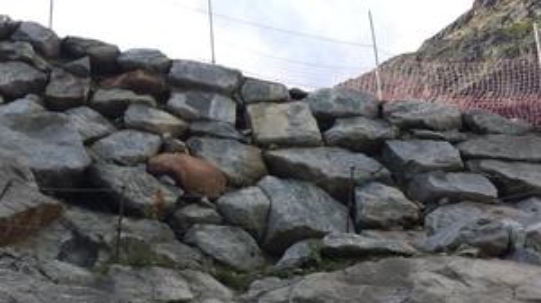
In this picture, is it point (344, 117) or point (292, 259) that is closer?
point (292, 259)

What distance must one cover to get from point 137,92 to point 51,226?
4.53 meters

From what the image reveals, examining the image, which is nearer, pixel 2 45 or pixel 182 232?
pixel 182 232

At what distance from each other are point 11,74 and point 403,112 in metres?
6.79

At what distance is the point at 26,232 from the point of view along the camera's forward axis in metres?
9.52

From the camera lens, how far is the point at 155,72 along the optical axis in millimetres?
14665

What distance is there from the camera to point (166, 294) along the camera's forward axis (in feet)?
28.6

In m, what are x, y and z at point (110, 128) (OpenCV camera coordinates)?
(-2.46, -0.36, 12.84)

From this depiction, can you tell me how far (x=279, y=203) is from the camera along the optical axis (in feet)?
39.0

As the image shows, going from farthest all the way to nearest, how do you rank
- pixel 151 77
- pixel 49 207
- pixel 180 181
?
1. pixel 151 77
2. pixel 180 181
3. pixel 49 207

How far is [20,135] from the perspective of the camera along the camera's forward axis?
38.0ft

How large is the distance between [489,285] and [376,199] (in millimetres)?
3411

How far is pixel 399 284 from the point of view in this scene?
30.7ft

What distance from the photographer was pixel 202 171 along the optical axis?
12.1 metres

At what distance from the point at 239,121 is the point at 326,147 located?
1.60 m

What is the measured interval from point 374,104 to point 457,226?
448 centimetres

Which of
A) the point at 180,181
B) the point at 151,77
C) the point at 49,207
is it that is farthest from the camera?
the point at 151,77

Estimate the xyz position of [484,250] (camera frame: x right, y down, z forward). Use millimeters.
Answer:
(2636, 1228, 10663)

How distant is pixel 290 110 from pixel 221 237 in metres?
4.15

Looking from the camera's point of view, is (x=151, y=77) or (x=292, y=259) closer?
(x=292, y=259)

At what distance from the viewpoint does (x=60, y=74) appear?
1376 cm

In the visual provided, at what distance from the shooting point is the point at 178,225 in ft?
36.4

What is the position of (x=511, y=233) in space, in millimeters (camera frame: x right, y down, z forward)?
(3041, 1054, 10961)
